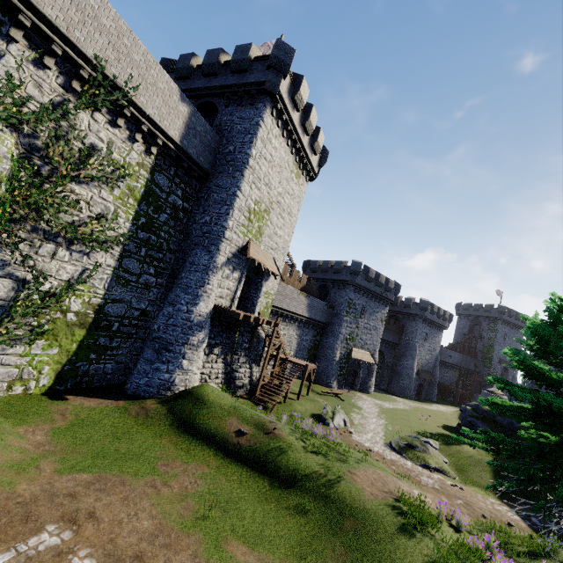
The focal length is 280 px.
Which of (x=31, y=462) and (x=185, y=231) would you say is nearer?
(x=31, y=462)

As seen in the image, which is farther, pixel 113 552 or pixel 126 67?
pixel 126 67

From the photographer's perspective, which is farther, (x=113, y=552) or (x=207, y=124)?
(x=207, y=124)

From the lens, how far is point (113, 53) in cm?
1191

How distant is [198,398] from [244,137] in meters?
16.0

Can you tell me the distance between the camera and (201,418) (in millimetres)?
14141

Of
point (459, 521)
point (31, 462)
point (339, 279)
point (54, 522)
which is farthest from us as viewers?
point (339, 279)

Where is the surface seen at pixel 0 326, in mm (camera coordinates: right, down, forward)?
(-10788, 1739, 10805)

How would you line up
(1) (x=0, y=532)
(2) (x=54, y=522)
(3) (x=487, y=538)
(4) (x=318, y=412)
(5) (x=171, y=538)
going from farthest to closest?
1. (4) (x=318, y=412)
2. (3) (x=487, y=538)
3. (5) (x=171, y=538)
4. (2) (x=54, y=522)
5. (1) (x=0, y=532)

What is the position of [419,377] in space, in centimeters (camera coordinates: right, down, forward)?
(2395, 1676, 4897)

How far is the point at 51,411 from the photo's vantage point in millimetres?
11750

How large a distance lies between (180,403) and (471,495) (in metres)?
16.7

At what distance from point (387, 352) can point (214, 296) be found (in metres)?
41.8

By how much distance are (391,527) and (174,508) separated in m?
7.23

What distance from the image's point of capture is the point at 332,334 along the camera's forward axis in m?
37.6

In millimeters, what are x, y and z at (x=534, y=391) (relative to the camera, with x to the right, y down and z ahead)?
(7152, 3122, 7961)

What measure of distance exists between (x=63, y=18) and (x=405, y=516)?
22029mm

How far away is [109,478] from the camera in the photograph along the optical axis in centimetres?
923

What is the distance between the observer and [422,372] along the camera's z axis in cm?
5053

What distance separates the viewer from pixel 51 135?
10.7 m

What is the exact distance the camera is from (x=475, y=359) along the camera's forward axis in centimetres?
6297

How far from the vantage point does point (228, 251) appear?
58.3 ft

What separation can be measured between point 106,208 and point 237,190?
726 cm
